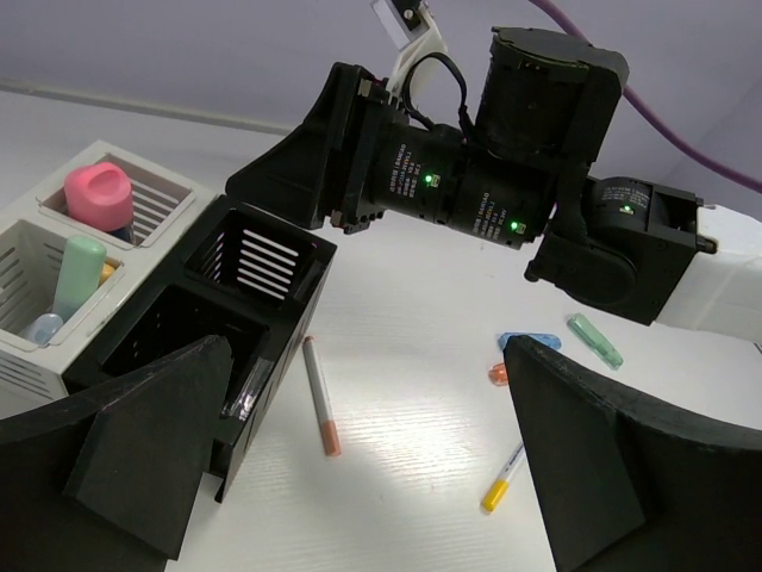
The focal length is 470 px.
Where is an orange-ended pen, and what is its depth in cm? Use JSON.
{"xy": [319, 397], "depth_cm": 43.8}
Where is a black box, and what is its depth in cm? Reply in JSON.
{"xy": [256, 310], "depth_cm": 32.7}
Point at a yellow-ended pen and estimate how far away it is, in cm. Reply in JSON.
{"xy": [506, 478], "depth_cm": 44.7}
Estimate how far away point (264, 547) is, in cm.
35.7
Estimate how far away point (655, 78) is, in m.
0.764
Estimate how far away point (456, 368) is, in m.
0.519
